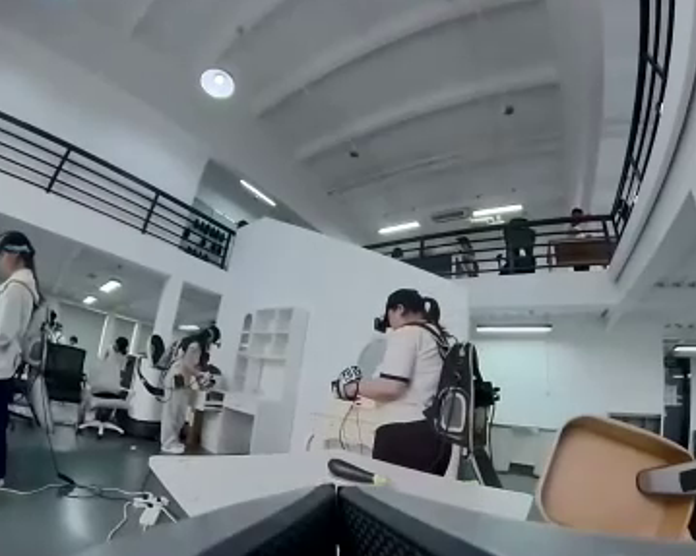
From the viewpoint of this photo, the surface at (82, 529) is 0.74 metres away.
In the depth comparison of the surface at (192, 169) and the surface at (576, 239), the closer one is the surface at (576, 239).
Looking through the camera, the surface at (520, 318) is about 4.24 metres away.
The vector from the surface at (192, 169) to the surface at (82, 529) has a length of 5.08 metres.
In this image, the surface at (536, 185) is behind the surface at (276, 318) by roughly 2.64 metres.
